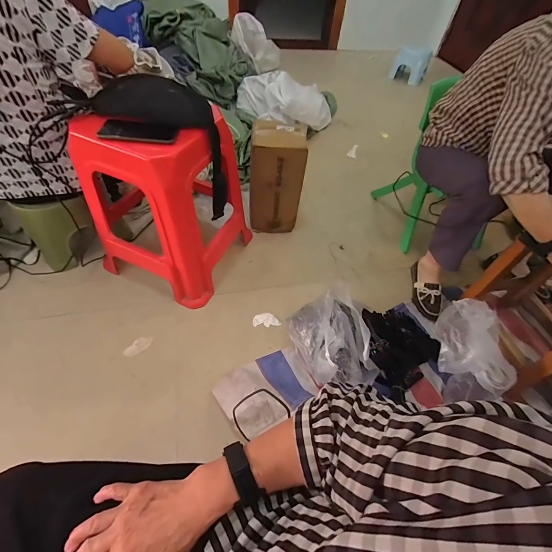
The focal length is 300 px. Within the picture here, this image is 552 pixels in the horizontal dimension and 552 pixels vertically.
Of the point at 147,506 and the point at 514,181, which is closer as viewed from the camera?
the point at 147,506

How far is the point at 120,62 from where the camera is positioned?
0.800 metres

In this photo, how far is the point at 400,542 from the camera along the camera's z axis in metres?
0.171

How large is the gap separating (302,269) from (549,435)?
1.008 m

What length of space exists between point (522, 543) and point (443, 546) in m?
0.037

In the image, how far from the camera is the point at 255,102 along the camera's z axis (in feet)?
5.609

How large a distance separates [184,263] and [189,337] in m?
0.236

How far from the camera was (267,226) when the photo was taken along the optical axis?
1197 mm

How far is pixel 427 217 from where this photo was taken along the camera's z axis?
136.3 centimetres

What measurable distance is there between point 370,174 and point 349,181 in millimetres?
133

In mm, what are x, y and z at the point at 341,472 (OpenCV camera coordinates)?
(66, 198, 301)

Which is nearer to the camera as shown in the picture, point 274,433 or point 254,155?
point 274,433

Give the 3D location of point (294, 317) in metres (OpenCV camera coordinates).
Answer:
(0.058, 0.129, 0.935)

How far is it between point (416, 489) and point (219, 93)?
2.046 m

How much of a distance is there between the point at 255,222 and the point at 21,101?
0.745 meters

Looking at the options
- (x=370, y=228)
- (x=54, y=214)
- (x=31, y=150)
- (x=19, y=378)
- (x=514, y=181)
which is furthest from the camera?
(x=370, y=228)

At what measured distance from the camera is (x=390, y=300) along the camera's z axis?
1.086 metres

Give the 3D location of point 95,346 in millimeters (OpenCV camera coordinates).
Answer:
(-542, 212, 893)

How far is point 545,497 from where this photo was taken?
14.6 centimetres

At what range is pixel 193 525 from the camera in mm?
314

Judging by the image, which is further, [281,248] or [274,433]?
[281,248]

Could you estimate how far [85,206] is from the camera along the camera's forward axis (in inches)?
35.26

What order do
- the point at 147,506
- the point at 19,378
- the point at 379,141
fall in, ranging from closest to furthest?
the point at 147,506
the point at 19,378
the point at 379,141
